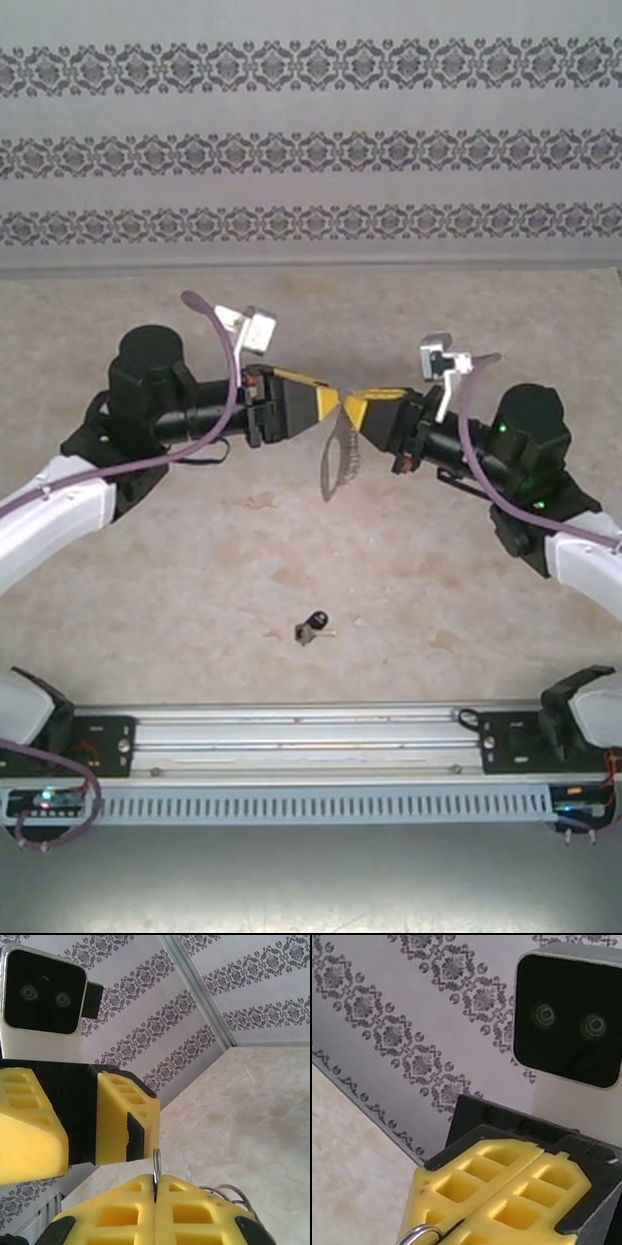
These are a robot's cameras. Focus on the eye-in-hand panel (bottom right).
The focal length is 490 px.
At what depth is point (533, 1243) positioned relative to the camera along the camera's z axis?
0.115 meters

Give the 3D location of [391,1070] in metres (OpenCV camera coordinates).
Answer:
(-0.113, -0.029, 0.730)

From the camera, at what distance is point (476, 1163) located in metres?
0.147

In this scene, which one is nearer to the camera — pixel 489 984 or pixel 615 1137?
pixel 615 1137

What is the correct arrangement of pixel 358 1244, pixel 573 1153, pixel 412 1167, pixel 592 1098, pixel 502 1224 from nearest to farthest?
pixel 502 1224 → pixel 573 1153 → pixel 592 1098 → pixel 358 1244 → pixel 412 1167

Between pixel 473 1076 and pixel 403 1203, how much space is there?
215 mm

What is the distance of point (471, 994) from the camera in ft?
2.198

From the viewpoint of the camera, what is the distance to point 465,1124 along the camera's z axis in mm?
194

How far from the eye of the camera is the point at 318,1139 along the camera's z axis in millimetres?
556

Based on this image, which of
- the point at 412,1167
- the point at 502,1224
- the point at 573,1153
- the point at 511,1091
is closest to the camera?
the point at 502,1224

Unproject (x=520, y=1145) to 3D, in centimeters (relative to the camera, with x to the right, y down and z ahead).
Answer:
(1.7, 1.8, 15.8)

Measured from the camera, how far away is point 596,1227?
5.20 inches

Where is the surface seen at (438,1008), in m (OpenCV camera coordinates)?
(-0.040, -0.113, 0.687)

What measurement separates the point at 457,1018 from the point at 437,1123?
161 millimetres

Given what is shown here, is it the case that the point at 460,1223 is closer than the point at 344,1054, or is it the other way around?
the point at 460,1223

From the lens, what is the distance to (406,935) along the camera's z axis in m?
0.667

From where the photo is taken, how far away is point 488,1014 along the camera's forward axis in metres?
0.673

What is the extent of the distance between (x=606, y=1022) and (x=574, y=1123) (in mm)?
45

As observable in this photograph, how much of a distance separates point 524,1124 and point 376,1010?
562 millimetres

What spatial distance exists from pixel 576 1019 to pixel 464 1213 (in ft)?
0.253

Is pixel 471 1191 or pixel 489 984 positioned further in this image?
pixel 489 984

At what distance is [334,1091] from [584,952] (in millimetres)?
532

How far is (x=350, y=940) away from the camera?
0.687 metres
